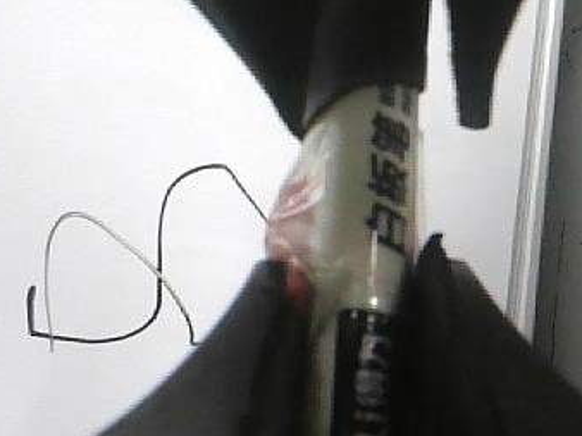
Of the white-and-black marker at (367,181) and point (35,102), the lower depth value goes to the white-and-black marker at (367,181).
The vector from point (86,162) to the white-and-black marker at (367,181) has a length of 0.251 meters.
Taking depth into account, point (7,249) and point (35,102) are 0.059 meters apart.
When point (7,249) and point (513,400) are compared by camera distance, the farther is point (7,249).
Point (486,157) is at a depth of 0.440 meters.
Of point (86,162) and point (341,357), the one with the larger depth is point (86,162).
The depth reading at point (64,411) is 0.342 meters.
